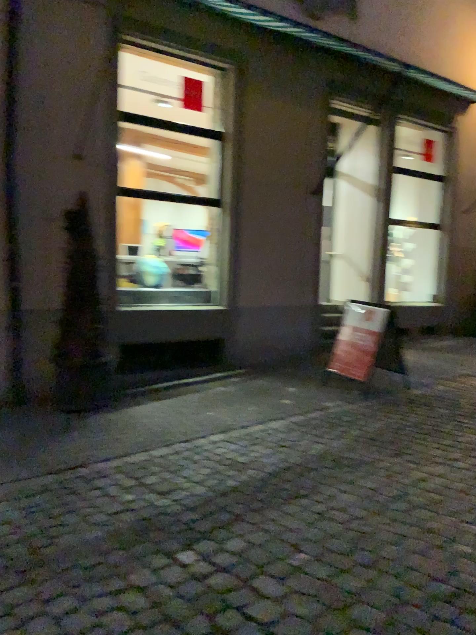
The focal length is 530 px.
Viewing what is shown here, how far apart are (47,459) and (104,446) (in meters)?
0.45

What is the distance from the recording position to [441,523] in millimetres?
2859

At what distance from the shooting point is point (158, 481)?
11.9 feet

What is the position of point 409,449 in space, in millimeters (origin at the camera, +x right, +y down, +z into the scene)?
(1334, 1073, 4082)

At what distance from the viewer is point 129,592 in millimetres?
2357

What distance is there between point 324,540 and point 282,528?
0.26 metres

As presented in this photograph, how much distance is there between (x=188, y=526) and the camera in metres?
2.98

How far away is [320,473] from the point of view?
3660 millimetres

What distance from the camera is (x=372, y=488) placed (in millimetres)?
3361

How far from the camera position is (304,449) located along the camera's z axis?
4.19m

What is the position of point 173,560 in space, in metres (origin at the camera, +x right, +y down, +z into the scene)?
(-0.32, 1.24, 2.62)

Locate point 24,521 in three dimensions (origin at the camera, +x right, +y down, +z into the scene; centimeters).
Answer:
(-126, 125, 312)

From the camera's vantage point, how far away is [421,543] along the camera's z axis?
2.66m

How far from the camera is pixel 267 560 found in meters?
2.58
